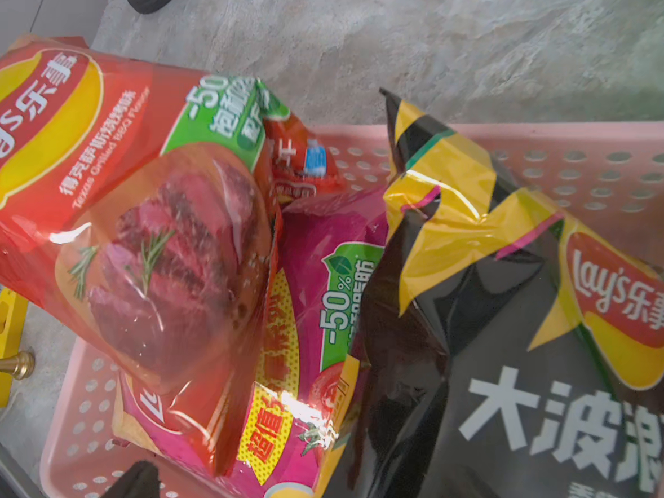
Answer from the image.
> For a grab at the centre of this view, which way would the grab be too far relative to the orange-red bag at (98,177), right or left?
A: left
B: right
B
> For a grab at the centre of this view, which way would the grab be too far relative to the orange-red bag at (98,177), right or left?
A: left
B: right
B
